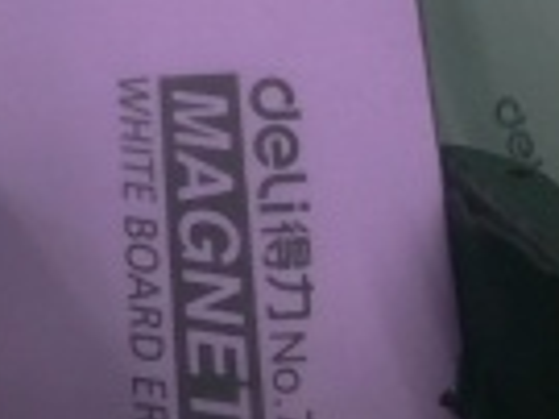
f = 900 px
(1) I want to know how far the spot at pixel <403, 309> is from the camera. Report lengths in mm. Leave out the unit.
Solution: 85
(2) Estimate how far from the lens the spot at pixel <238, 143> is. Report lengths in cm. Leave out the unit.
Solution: 8.4
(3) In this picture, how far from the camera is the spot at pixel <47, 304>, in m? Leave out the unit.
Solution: 0.081
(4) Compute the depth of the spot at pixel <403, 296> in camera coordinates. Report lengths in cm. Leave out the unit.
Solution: 8.5
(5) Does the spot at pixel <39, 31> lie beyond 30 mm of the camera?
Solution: yes
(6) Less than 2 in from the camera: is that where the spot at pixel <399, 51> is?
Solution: no
